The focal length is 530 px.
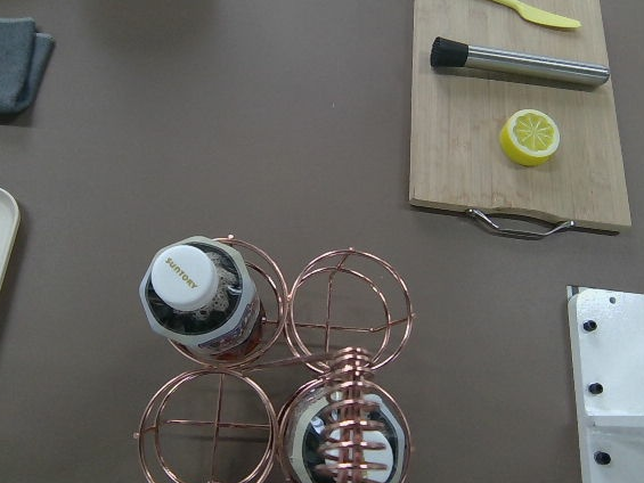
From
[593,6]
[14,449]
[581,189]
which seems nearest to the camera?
[14,449]

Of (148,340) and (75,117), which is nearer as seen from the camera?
(148,340)

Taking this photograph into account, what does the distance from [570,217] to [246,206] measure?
1.111ft

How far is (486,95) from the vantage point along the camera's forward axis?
60.5cm

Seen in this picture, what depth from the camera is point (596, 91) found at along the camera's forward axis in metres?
0.629

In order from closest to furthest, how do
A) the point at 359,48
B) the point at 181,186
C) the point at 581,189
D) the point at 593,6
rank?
1. the point at 181,186
2. the point at 581,189
3. the point at 359,48
4. the point at 593,6

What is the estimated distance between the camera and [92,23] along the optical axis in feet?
1.921

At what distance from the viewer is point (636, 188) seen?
1.968 ft

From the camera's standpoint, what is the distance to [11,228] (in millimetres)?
487

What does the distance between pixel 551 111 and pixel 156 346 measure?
0.496 meters

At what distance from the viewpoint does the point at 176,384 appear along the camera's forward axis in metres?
0.466

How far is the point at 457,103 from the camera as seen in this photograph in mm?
596

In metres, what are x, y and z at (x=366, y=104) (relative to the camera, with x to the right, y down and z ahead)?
(0.050, -0.153, 0.593)

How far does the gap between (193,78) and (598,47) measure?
1.608 ft

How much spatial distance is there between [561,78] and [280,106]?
0.324m

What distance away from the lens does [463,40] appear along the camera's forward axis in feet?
2.058

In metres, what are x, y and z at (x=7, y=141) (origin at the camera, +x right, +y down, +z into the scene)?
(-0.316, -0.100, 0.525)

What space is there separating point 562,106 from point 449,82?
0.134 meters

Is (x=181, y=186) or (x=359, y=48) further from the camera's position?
(x=359, y=48)

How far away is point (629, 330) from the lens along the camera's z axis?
526mm

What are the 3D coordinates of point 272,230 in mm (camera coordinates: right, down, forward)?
(-49, -11, 530)

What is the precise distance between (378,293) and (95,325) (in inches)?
10.48

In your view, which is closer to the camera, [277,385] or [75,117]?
[277,385]
